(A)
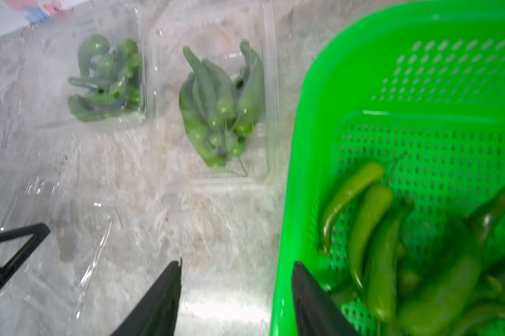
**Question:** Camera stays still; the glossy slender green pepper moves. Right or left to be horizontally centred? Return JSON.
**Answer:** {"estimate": "left"}

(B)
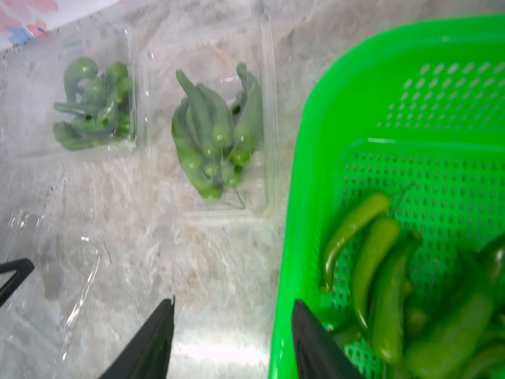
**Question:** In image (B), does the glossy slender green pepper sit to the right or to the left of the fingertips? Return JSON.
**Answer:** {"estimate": "right"}

